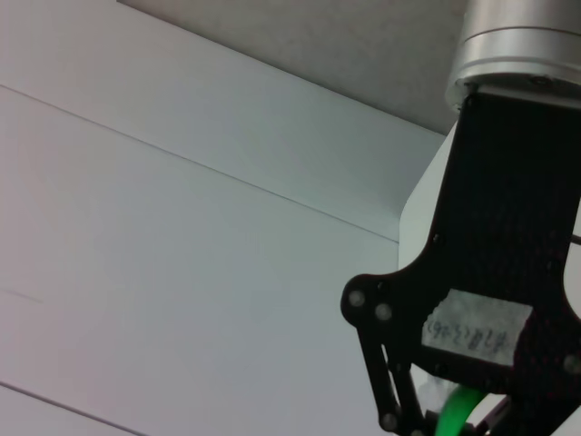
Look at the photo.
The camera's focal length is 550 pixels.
1. For my depth test, please say which of the point at (186, 260) and the point at (408, 213) is the farther object.
point at (408, 213)
2. Which one is more distant from the lens: the point at (271, 166) or the point at (138, 394)?
point at (271, 166)
3. What's the camera depth reading for the point at (139, 361) in mm? No need to be exact.
489
4. How far does the point at (267, 406) lie from the point of view of this shot in mm? No need to be exact.
507
